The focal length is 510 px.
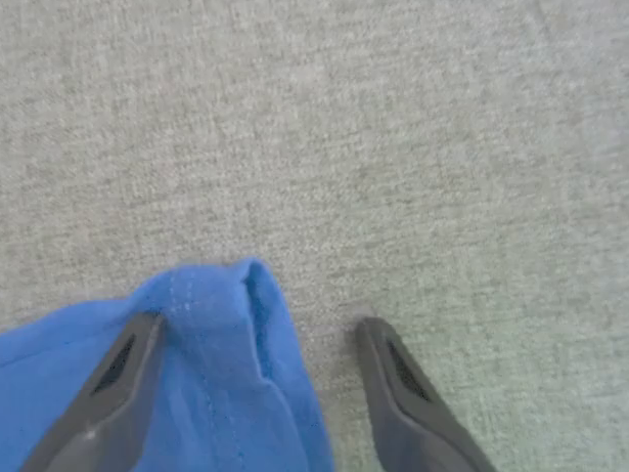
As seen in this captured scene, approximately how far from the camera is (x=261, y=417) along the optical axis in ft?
0.307

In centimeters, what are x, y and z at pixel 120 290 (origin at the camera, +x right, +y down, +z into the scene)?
(-3.9, 1.1, 9.8)

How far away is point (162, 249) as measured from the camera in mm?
100

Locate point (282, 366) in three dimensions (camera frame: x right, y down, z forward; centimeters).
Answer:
(-0.6, 2.5, 9.5)

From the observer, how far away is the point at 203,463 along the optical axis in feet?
0.307

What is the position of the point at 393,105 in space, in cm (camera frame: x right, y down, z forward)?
(1.5, -2.5, 10.5)

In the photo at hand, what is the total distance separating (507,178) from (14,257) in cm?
10.0

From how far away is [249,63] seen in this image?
10.7 cm

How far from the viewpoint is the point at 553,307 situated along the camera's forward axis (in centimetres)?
9.8

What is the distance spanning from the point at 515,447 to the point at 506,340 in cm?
1.9

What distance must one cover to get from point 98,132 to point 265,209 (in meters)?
0.040

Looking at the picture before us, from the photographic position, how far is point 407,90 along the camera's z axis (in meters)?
0.106

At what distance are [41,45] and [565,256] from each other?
0.384 ft

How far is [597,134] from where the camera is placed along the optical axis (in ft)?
0.341

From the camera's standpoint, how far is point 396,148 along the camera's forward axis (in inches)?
4.07

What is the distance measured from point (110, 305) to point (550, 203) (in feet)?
0.284

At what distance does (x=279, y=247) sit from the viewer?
100 millimetres

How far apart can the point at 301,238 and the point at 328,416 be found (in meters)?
0.035
